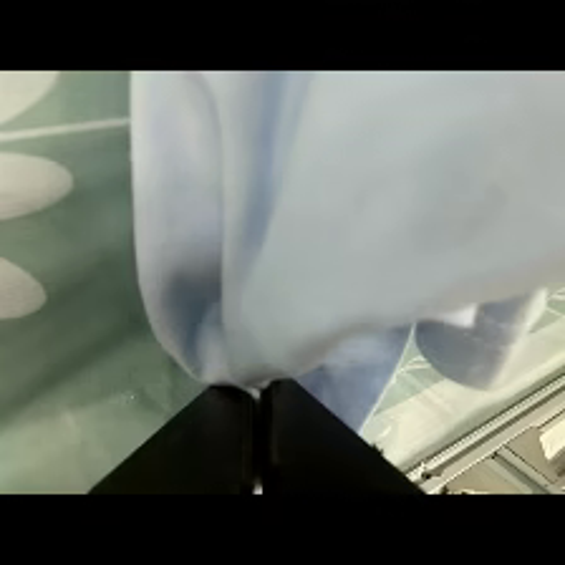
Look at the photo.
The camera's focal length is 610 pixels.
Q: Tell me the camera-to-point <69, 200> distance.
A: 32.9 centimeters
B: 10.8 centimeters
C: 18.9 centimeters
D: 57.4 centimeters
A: B: 10.8 centimeters
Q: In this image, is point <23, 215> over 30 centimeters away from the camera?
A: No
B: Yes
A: A: No
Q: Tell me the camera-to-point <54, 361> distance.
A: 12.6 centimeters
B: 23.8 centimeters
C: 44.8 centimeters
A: A: 12.6 centimeters
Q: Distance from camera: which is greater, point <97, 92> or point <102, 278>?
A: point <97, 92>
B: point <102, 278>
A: B: point <102, 278>
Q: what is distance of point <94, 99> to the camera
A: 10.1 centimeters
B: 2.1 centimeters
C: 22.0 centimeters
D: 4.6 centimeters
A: A: 10.1 centimeters
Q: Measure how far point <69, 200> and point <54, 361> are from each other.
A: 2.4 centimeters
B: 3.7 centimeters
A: B: 3.7 centimeters
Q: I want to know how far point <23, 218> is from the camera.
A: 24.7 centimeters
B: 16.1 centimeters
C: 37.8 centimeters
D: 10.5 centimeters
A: D: 10.5 centimeters
